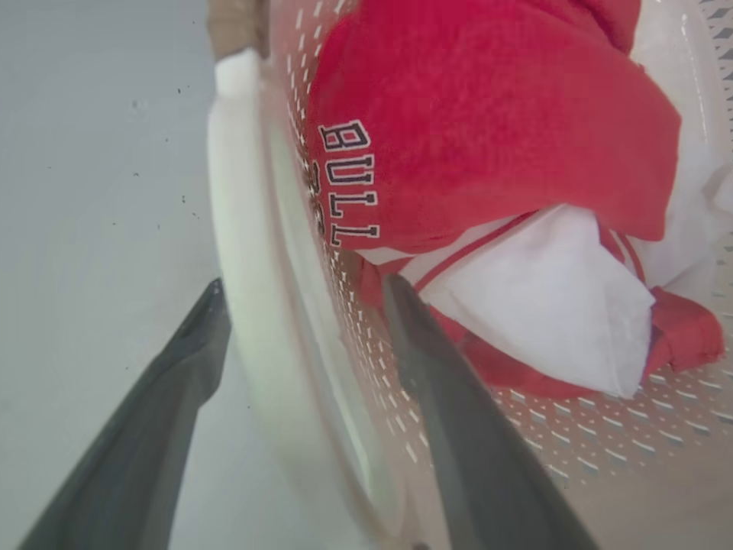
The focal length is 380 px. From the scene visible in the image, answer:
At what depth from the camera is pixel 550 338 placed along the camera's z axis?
16.7cm

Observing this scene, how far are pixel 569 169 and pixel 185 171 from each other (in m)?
0.213

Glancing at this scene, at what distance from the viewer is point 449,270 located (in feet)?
0.551

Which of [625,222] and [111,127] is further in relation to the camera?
[111,127]

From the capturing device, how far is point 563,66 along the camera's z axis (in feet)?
0.448

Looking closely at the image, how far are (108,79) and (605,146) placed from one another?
0.894ft

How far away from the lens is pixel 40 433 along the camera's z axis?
0.216 metres

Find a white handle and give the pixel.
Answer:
(240,192)

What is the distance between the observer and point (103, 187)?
22.7 centimetres

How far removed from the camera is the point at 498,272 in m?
0.164

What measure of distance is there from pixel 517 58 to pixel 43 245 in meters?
0.290

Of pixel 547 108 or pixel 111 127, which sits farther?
pixel 111 127

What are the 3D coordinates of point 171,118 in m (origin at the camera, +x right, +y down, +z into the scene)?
(-0.125, -0.101, 0.224)

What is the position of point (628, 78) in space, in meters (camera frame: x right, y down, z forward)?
(0.095, -0.072, 0.142)

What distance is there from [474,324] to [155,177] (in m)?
0.213

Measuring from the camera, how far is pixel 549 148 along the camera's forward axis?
142 mm

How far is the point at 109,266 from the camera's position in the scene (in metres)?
0.236
